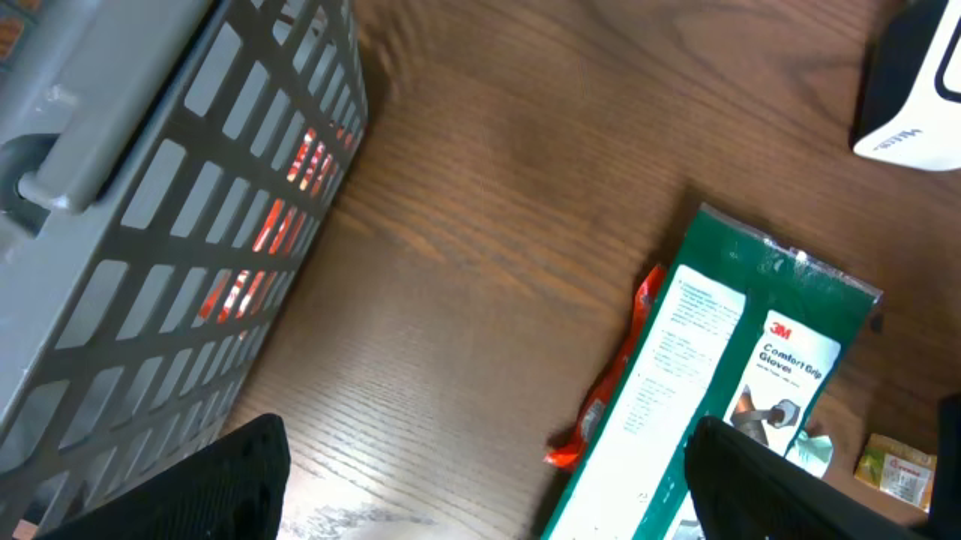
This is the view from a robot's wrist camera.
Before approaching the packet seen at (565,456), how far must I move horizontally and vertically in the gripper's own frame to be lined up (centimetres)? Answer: To center the packet seen at (565,456) on the tool axis, the gripper moves 6.0 centimetres to the right and 21.1 centimetres down.
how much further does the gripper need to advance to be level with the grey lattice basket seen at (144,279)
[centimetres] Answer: The grey lattice basket seen at (144,279) is 6.3 centimetres ahead.
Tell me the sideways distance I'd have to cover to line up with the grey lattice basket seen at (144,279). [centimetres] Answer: My estimate is 10.5 centimetres to the left.
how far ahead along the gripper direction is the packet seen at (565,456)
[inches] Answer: The packet seen at (565,456): 7.6 inches.
